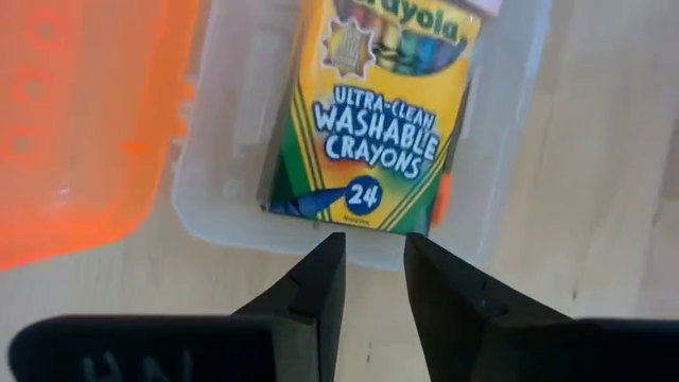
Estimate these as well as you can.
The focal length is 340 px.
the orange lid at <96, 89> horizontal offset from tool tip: left by 11.2 cm
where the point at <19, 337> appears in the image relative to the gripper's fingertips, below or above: below
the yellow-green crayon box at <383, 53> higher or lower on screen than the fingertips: higher
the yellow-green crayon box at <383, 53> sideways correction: right by 0.6 cm
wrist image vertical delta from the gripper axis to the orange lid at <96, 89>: up by 4.8 cm
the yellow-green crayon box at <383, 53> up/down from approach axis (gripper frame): up by 6.1 cm
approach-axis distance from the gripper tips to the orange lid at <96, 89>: 4.9 cm
